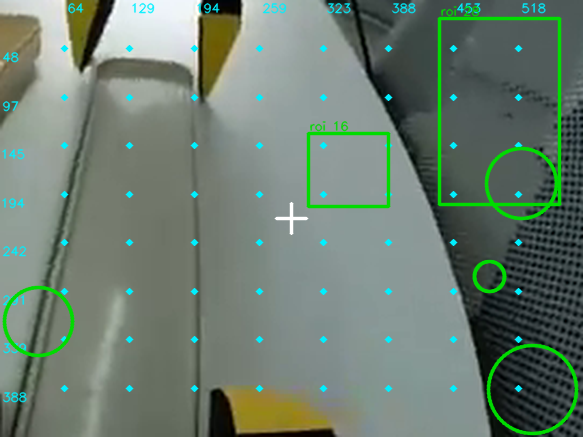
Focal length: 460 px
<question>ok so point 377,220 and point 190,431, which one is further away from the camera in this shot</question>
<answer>point 377,220</answer>
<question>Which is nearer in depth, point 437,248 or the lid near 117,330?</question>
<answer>the lid near 117,330</answer>
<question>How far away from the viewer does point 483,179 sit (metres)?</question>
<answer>0.256 m</answer>
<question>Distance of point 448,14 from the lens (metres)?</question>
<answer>0.286 m</answer>
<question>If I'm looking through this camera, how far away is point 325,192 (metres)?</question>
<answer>0.210 m</answer>
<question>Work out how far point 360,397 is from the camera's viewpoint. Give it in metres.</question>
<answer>0.144 m</answer>
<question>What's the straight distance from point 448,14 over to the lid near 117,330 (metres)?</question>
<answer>0.289 m</answer>
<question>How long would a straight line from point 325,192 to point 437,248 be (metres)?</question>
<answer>0.060 m</answer>
